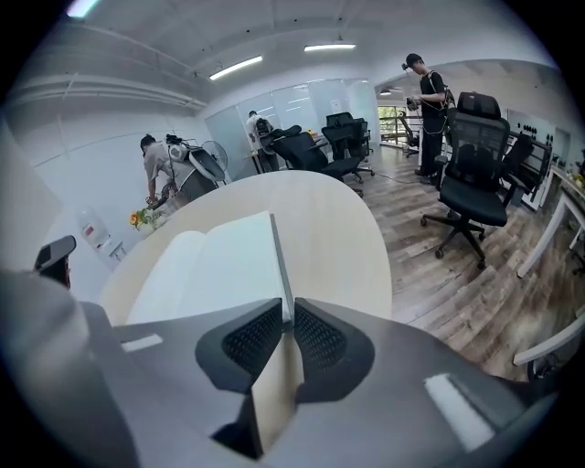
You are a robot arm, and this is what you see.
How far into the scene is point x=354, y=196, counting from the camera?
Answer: The depth is 254 millimetres.
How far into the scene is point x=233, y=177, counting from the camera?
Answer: The depth is 4222 millimetres.
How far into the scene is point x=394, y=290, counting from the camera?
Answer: The depth is 730 millimetres.
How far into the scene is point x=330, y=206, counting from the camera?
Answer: The depth is 245 millimetres.
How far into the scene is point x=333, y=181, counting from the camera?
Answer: The depth is 336 millimetres.
